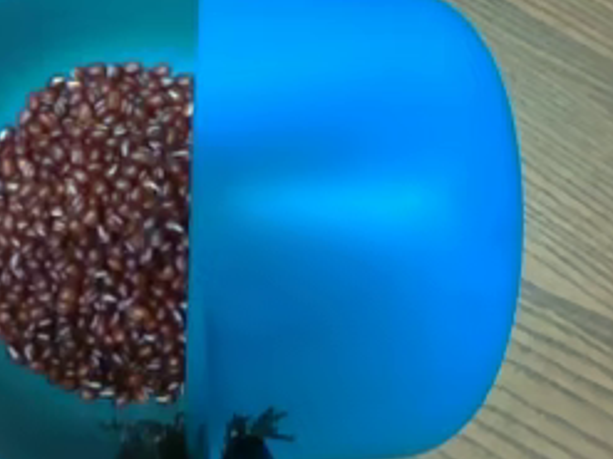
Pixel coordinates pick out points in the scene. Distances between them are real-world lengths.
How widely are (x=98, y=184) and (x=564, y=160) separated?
206 millimetres

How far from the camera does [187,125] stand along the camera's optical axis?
301 millimetres

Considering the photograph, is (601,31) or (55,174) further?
(601,31)

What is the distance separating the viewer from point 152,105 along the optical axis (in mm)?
299

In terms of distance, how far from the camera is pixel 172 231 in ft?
0.951

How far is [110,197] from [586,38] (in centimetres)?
22.8

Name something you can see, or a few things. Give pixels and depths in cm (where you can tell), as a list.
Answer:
- scoop (348,214)
- beans (70,236): 28.6 cm

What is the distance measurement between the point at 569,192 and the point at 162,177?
7.23 inches

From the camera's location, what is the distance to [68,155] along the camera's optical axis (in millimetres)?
290

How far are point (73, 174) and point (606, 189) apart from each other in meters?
0.231

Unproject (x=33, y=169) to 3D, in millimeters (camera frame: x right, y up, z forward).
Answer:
(-101, 22, 289)

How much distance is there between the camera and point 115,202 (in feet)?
0.943

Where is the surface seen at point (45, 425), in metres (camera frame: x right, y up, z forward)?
(-0.088, -0.066, 0.268)

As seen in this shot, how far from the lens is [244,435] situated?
0.301 feet

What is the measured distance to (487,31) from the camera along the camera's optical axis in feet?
1.210

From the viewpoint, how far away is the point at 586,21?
374 mm
